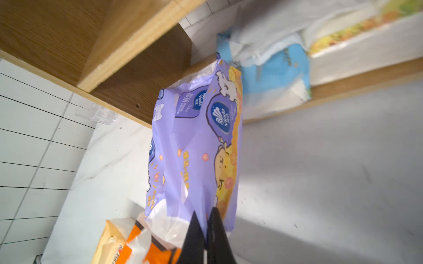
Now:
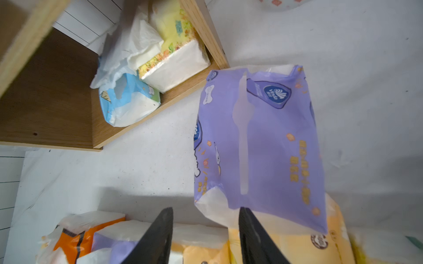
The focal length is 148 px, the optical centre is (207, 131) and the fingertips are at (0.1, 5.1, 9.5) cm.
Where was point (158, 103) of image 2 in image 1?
[307, 97]
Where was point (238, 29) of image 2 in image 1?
out of view
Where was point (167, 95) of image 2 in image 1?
[318, 90]
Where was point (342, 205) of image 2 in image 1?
out of view
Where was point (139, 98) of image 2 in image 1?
[295, 85]
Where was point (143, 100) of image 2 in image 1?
[294, 89]
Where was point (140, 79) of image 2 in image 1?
[309, 57]
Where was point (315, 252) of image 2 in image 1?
out of view
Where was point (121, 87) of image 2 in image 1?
[264, 67]
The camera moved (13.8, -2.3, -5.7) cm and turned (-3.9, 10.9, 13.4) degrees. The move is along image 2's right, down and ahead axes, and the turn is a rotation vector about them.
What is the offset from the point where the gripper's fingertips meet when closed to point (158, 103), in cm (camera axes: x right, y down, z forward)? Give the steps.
In image 1: (307, 97)
Lens distortion: small
Corrected for the turn = (307, 97) rotated by (3.9, -10.9, -13.4) degrees = (262, 72)
Shift in x = 262 - 158 = 104 px
Pixels from centre = 262 - 207 = 55 px
Depth = (focal length * move right - pixels from centre * move ahead) / shift = (148 * 13.8 - 55 * (-5.7)) / 104 = (2042.4 - (-313.5)) / 104 = 2355.9 / 104 = 22.7 cm
Right of the camera: about -7.5 cm
Down from the camera: about -4.1 cm
From the fingertips = (right, down, depth) - fingertips = (-7.5, -4.1, 22.7) - (0.1, 5.1, 9.5) = (-7.6, -9.2, 13.2) cm
Between the fingers? no
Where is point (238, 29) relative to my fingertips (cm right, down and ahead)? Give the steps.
In image 1: out of view, so can't triangulate
Depth: about 22.9 cm
Right of the camera: about 4.9 cm
Down from the camera: about -14.8 cm
From the fingertips = (right, down, depth) - fingertips = (4.9, -14.8, 22.9) - (0.1, 5.1, 9.5) = (4.8, -19.9, 13.4) cm
Between the fingers? no
